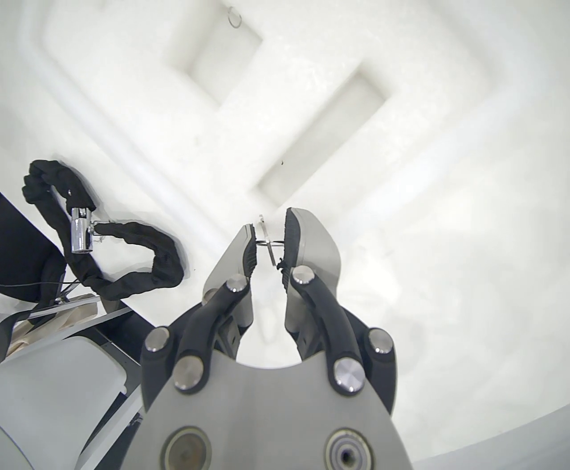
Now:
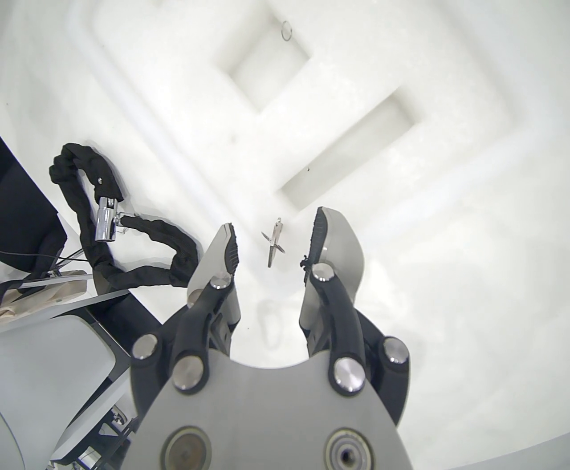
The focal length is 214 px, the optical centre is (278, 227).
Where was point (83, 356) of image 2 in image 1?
[92, 374]
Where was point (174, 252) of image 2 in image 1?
[153, 252]
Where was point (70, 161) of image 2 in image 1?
[39, 178]
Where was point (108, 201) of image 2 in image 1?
[80, 211]
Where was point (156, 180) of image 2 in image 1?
[123, 181]
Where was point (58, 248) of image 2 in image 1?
[59, 273]
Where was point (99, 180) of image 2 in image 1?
[68, 192]
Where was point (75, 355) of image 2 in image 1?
[83, 374]
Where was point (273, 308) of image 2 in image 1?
[263, 295]
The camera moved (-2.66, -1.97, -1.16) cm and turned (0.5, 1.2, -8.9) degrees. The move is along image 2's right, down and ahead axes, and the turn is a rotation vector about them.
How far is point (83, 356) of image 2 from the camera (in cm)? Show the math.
Match in image 1: (92, 374)
Lens distortion: too large to triangulate
Depth ≈ 35.0 cm
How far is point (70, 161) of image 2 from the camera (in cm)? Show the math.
Match in image 1: (39, 178)
Lens distortion: too large to triangulate
Depth ≈ 23.6 cm
